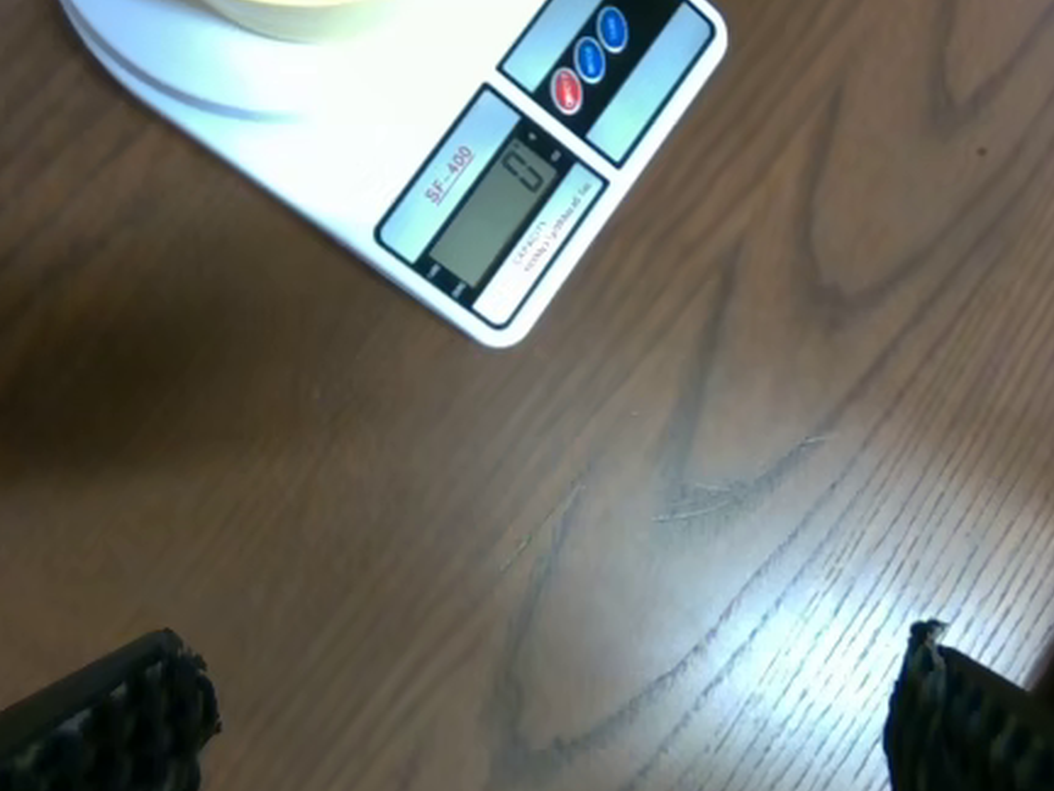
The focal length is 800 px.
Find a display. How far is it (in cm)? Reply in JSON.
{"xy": [516, 184], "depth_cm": 27.7}
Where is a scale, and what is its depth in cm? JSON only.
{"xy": [457, 130], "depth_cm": 27.1}
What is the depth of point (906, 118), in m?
0.318
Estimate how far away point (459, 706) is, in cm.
28.3
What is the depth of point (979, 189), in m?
0.321
